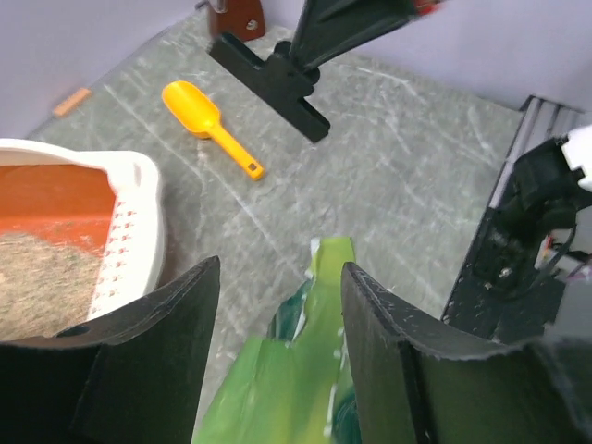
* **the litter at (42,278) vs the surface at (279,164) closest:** the litter at (42,278)
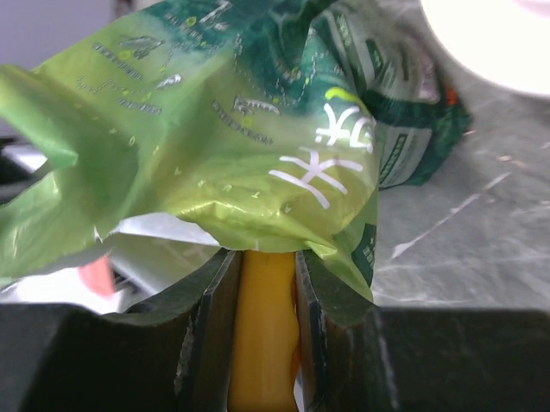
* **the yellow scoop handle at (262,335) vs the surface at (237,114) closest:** the yellow scoop handle at (262,335)
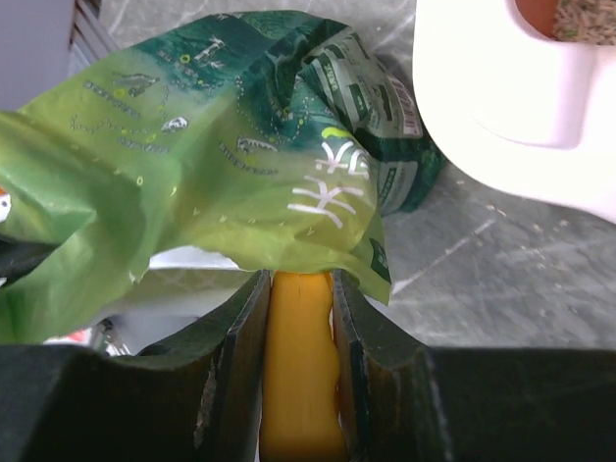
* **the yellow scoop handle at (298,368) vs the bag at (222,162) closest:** the yellow scoop handle
